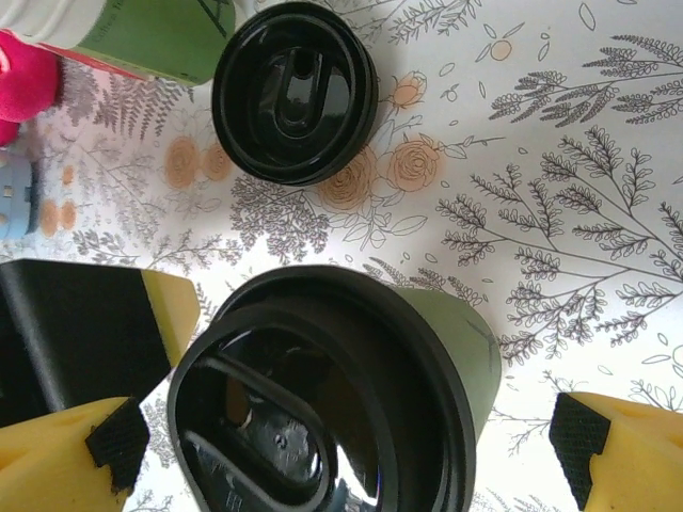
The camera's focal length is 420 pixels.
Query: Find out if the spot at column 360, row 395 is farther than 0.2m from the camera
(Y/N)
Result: N
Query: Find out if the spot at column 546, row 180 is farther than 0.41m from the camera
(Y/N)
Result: N
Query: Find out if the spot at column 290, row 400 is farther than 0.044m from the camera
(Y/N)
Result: Y
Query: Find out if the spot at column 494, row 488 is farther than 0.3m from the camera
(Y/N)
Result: N
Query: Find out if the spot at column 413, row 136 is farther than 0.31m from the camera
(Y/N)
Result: N
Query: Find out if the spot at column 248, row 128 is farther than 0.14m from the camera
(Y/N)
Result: Y
